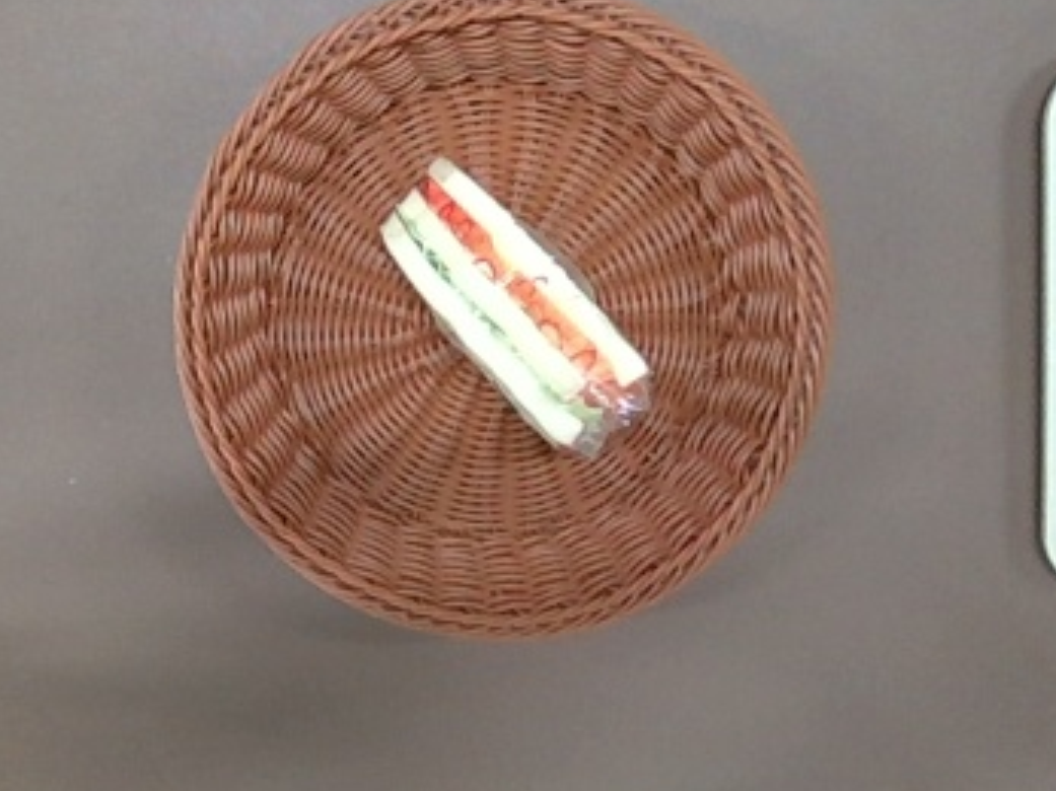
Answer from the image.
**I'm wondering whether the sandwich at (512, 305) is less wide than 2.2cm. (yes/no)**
No

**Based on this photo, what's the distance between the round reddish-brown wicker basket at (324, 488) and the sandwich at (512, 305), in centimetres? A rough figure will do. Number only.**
15

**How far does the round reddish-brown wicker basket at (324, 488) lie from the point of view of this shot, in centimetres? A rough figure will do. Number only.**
58

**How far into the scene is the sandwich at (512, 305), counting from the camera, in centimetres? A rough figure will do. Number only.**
48

